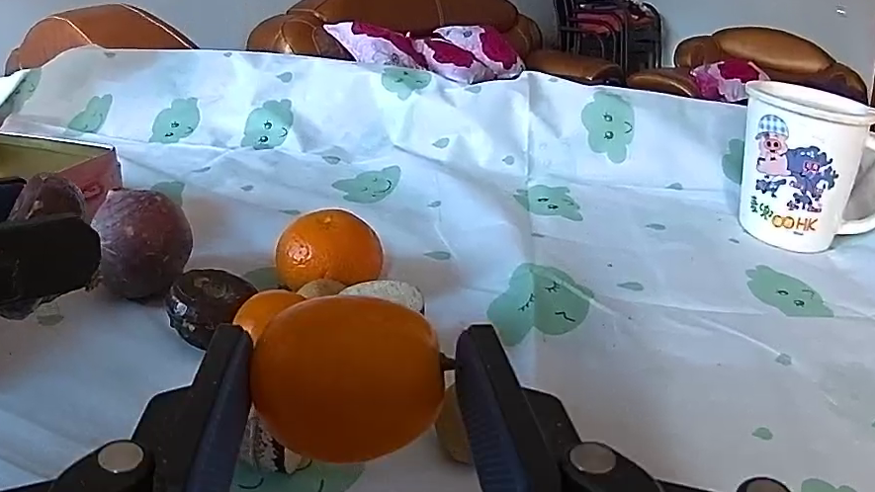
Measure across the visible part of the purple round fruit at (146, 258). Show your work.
Real size ≈ 4.8 cm
Opposite edges: (136, 188), (152, 296)
Size in the image = √((152 - 136)² + (296 - 188)²) = 109 px
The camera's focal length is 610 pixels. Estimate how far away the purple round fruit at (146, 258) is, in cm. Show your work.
Distance from the camera = focal length × real size / size in the image = 610 × 4.8 / 109 = 26.9 cm
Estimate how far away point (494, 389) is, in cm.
9.4
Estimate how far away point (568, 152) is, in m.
0.447
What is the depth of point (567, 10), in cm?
408.3
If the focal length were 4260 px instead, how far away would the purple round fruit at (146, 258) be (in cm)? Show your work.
Distance from the camera = focal length × real size / size in the image = 4260 × 4.8 / 109 = 187.6 cm
